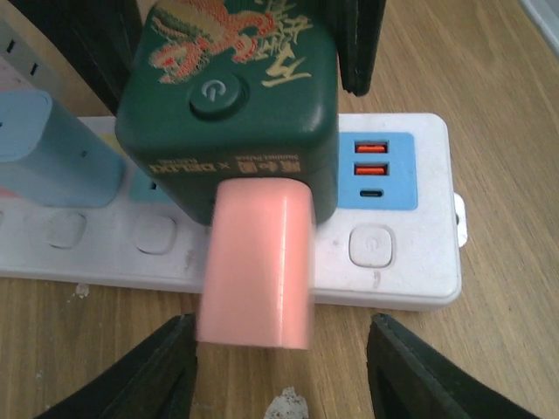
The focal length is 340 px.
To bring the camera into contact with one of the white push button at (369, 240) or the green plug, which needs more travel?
The white push button
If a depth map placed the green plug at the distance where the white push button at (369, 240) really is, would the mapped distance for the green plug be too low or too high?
Too high
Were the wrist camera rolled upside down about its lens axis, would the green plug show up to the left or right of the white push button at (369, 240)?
Right
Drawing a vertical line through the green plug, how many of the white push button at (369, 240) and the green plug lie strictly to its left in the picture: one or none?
None
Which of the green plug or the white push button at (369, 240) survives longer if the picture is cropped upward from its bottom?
The green plug
